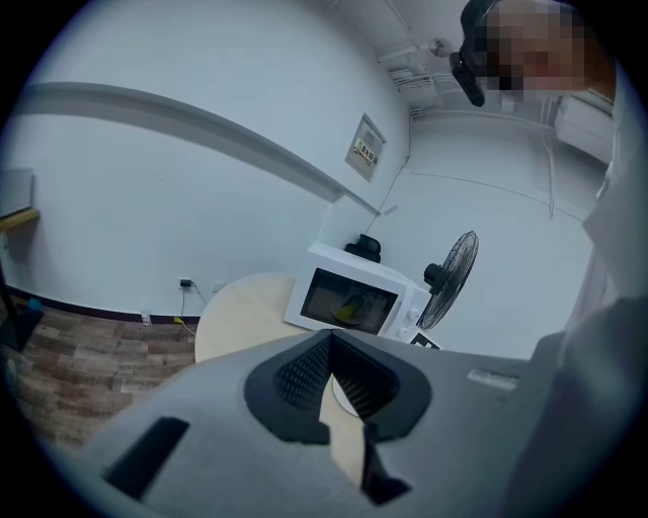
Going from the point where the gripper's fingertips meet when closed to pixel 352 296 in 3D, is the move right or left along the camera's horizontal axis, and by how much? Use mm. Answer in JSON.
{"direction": "right", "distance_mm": 67}

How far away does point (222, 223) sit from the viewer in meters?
0.917

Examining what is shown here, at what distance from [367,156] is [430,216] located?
0.916 meters

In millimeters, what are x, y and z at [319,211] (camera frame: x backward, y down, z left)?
(-1399, -423, 77)

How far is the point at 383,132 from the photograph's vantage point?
4.310 ft

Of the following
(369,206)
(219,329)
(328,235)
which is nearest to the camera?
(219,329)

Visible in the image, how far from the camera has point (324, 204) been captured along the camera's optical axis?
4.614 ft

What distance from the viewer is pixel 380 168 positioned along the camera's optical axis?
1.494 m

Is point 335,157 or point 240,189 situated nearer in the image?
point 240,189

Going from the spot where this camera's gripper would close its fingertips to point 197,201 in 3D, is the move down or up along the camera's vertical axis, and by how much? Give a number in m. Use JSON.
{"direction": "up", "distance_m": 0.403}

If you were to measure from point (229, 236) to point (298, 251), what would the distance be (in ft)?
2.020

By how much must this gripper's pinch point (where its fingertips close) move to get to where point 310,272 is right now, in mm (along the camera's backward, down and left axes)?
(-313, -9, 56)

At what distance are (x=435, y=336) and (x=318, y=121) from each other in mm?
2159

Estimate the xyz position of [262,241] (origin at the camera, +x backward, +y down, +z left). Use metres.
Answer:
(-1.158, -0.125, 0.516)

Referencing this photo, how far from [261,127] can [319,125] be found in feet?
1.431

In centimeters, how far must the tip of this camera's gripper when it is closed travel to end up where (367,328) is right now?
41.8

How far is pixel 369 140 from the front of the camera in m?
1.290

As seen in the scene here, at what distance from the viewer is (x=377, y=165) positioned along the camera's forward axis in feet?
4.825

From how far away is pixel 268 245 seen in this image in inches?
47.48

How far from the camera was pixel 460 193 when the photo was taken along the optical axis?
122.1 centimetres

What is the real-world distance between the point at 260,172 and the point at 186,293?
3.451ft

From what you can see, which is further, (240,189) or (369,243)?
(369,243)

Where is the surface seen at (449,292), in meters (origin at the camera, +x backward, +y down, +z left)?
(-0.927, 0.262, -0.882)

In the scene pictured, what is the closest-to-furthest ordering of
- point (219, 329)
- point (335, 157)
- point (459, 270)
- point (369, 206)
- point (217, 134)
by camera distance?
1. point (219, 329)
2. point (217, 134)
3. point (459, 270)
4. point (335, 157)
5. point (369, 206)

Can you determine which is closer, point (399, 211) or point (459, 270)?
point (459, 270)

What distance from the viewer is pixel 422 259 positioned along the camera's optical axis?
1455 mm

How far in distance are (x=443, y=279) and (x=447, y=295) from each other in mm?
134
